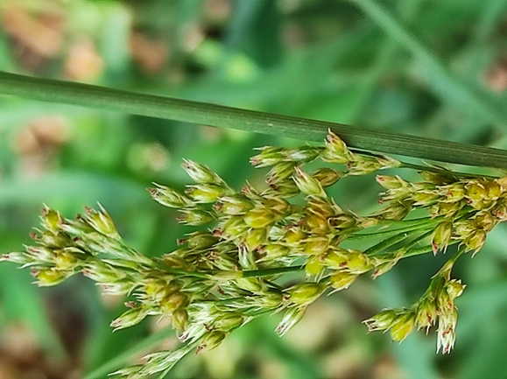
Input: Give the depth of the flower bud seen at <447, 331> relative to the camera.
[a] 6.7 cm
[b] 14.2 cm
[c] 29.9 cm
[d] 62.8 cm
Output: a
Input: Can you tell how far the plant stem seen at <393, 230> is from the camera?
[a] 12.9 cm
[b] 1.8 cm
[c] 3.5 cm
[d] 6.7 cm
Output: d
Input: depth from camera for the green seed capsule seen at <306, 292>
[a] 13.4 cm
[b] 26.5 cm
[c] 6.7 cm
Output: c
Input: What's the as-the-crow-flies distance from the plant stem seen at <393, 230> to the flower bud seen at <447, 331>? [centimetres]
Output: 0.8 cm
